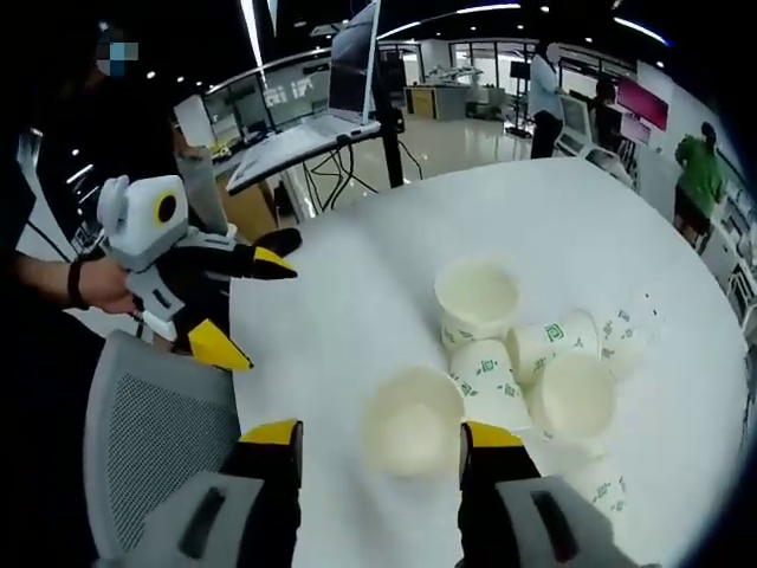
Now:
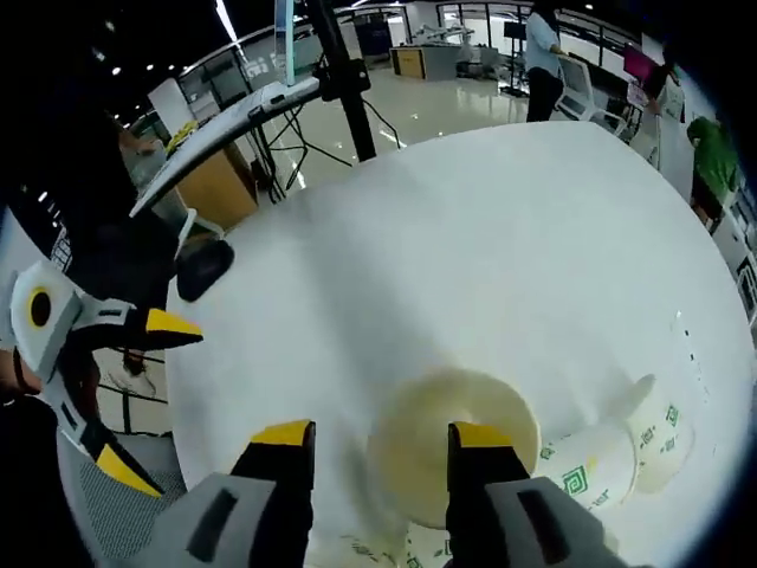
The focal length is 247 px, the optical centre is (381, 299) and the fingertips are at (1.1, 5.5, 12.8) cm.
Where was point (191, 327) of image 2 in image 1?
[290, 266]
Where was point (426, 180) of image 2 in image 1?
[449, 202]
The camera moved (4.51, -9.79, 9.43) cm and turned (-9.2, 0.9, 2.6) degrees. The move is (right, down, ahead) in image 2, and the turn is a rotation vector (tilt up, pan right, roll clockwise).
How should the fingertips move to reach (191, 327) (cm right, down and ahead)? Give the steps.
Same point in image 1: (290, 266)
Lens distortion: too large to triangulate
Depth ~ 14.3 cm
Right of the camera ~ -14.2 cm
Down from the camera ~ 2.1 cm
Offset = (right, down, depth) - fingertips = (-14.2, 2.1, 14.3) - (1.1, 5.5, 12.8) = (-15.3, -3.4, 1.5) cm
Is that point where the fingertips would close? no
